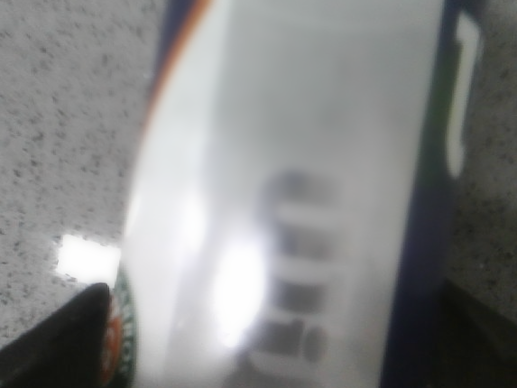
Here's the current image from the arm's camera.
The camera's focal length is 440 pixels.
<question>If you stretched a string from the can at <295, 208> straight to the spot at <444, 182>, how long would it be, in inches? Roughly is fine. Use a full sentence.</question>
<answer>The distance of the can at <295, 208> from the spot at <444, 182> is about 1 inch.</answer>
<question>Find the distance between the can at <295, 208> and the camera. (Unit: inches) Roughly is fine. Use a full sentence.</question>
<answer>The distance between the lens and the can at <295, 208> is 3 inches.</answer>
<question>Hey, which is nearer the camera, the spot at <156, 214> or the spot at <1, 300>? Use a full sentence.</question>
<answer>Of the spot at <156, 214> and the spot at <1, 300>, the shallower in depth is the spot at <156, 214>.</answer>
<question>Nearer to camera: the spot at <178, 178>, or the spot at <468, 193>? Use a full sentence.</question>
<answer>Between the spot at <178, 178> and the spot at <468, 193>, the one more in the foreground is the spot at <178, 178>.</answer>
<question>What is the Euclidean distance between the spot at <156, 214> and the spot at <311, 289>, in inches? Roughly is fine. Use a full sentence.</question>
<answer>The spot at <311, 289> lies at a distance from the spot at <156, 214> of about 1 inch.</answer>
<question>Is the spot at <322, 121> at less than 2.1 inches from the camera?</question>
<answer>No.</answer>
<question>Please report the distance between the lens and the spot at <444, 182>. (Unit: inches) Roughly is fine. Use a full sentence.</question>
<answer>The camera sees the spot at <444, 182> at a depth of 3 inches.</answer>
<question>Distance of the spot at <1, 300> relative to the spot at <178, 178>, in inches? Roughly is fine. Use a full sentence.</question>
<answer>distance from the spot at <178, 178> to the spot at <1, 300> is roughly 5 inches</answer>
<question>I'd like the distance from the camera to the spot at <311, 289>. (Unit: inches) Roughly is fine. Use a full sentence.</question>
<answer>The distance between the lens and the spot at <311, 289> is 3 inches.</answer>
